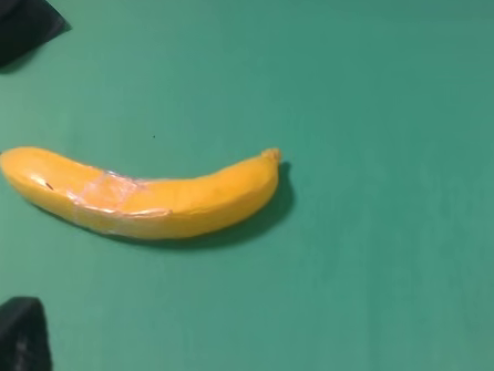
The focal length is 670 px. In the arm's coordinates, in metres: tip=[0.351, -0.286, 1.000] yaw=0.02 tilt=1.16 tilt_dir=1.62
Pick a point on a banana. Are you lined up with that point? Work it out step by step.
Banana: at (141, 196)
Spot straight below the gripper: below the image
Error right in the image ≈ -0.089 m
Error up in the image ≈ 0.200 m
Image right, in the arm's axes = (cos(yaw), sin(yaw)) = (cos(0.02), sin(0.02)) = (1.000, 0.020)
Image up, in the arm's axes = (-sin(yaw), cos(yaw)) = (-0.020, 1.000)
Move = error right * image right + error up * image up = -0.089 * (1.000, 0.020) + 0.200 * (-0.020, 1.000) = (-0.093, 0.198) m
Target = tip + move = (0.351, -0.286) + (-0.093, 0.198) = (0.258, -0.088) m
Distance to move = sqrt((-0.093)^2 + 0.198^2) = 0.219 m
Lined up (within 0.02 m)? 0.219 >= 0.02, so no
